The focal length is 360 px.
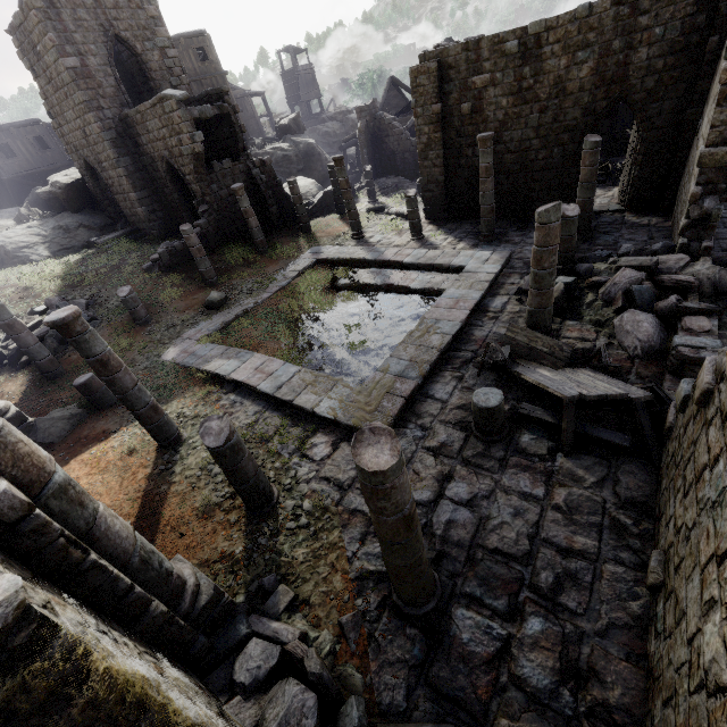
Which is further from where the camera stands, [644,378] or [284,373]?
[284,373]

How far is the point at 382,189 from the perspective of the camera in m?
26.8

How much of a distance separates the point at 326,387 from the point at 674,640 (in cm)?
725

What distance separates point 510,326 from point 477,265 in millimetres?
4562

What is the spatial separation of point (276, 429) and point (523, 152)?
50.6 ft

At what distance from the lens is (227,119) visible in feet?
61.7

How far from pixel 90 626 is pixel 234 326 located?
12.0 m

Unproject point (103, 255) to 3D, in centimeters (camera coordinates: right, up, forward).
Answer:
(-1387, 580, 1942)

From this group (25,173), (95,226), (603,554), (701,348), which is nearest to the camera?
(603,554)

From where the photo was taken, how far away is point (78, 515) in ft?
11.4

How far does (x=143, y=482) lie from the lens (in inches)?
322

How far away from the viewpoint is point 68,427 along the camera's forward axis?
33.2 feet

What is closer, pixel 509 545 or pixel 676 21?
pixel 509 545

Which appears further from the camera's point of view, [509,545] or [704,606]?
[509,545]

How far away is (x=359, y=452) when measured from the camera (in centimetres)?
351

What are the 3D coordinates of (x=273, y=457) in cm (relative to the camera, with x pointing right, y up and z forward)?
(-204, -212, 821)

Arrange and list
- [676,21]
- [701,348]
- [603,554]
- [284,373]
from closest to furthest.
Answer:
[603,554] → [701,348] → [284,373] → [676,21]

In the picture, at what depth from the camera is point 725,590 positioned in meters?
2.71

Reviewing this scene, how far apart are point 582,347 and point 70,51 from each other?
24895 mm

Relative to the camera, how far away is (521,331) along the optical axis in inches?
355

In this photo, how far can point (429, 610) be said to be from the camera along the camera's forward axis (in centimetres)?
511

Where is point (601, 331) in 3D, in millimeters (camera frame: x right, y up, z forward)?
(6010, 818, 9180)

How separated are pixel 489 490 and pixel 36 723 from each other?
6.04 meters
